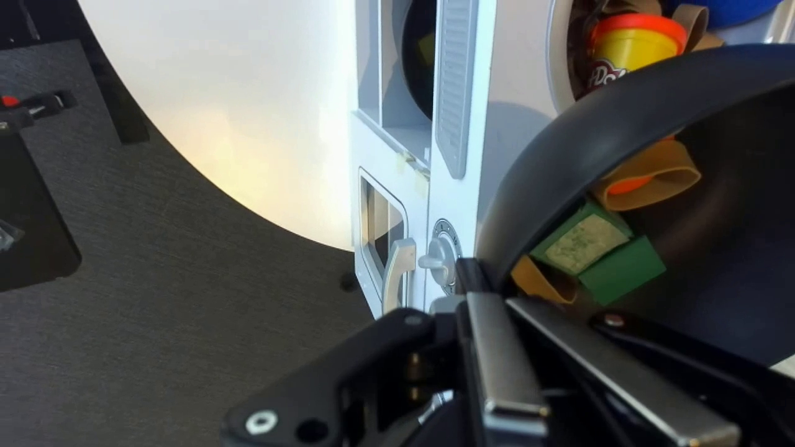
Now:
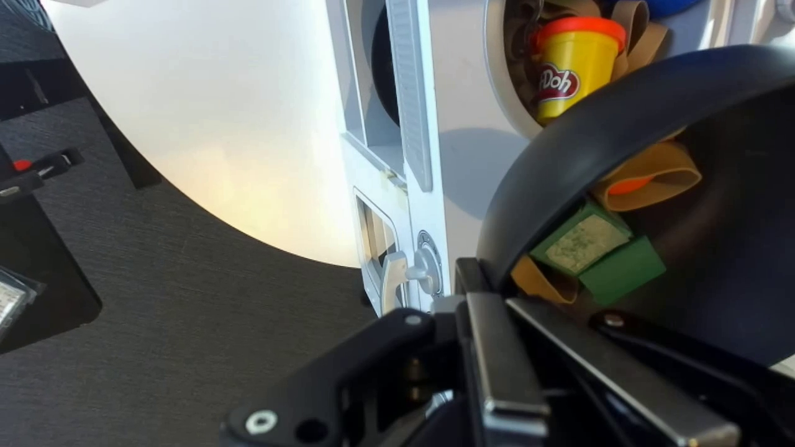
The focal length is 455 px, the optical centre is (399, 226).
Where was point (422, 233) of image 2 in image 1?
[441, 222]
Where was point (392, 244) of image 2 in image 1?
[398, 231]
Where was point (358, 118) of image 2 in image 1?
[375, 96]
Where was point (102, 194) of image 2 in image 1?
[85, 145]
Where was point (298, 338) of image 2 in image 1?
[272, 315]
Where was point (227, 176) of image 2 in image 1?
[226, 140]
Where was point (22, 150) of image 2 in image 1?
[3, 88]
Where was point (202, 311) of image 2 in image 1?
[176, 278]
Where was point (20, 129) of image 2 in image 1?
[3, 66]
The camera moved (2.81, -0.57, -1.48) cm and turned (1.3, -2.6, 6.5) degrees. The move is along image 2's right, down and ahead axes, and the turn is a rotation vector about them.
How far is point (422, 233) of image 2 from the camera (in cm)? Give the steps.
In image 1: (441, 222)
Lens distortion: small
Without the rotation = (441, 222) rotated by (-1.3, 2.6, -6.5) degrees = (462, 226)
Shift in x = 462 - 422 = 40 px
Pixels from centre = 462 - 399 = 63 px
Depth = (focal length × move right - pixels from centre × move ahead) / shift = (455 × 2.81 - 63 × (-1.48)) / 40 = (1278.55 - (-93.24)) / 40 = 1371.79 / 40 = 34.3 cm
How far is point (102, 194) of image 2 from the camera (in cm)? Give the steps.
In image 1: (85, 145)
Lens distortion: small
Without the rotation = (85, 145) rotated by (-1.3, 2.6, -6.5) degrees = (109, 192)
Shift in x = 109 - 102 = 7 px, too small to triangulate
Depth by eye ≈ 130.7 cm
